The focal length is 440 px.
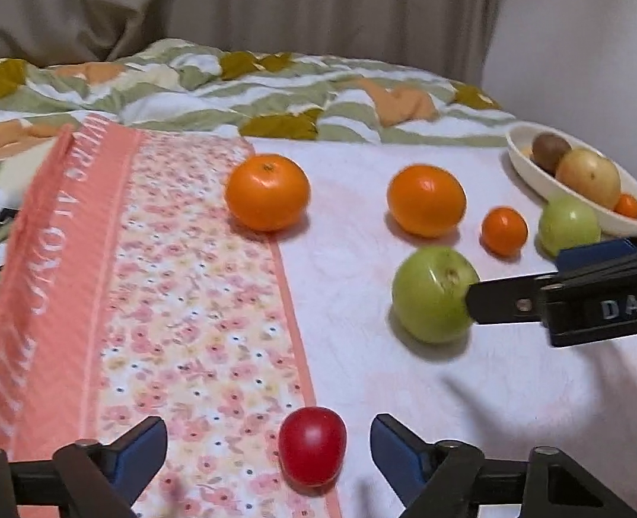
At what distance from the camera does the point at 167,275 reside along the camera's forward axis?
10.47 inches

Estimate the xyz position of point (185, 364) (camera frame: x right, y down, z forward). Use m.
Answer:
(-0.068, 0.053, 0.216)

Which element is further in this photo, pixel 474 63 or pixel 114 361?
pixel 474 63

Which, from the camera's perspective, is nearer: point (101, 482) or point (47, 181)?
point (101, 482)

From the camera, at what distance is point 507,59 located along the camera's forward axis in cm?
129.9

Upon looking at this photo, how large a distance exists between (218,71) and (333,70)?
30.8cm

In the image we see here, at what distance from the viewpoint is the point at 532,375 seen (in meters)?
0.240

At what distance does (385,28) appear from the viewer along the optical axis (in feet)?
4.726

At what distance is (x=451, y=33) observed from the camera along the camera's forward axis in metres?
1.462

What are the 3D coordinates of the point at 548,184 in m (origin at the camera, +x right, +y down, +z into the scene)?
(0.221, -0.077, 0.381)

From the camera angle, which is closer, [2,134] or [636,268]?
[636,268]

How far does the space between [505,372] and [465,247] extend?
11.4 cm

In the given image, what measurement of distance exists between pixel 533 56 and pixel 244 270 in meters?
1.340

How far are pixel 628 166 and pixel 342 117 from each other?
741 mm

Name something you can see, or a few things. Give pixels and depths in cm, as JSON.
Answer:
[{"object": "pink flowered towel", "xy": [175, 319], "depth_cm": 23.8}, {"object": "small red fruit", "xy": [312, 446], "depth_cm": 17.0}]

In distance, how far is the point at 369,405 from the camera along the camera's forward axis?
0.213 m

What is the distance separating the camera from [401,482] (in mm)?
111

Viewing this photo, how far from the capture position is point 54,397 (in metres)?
0.185
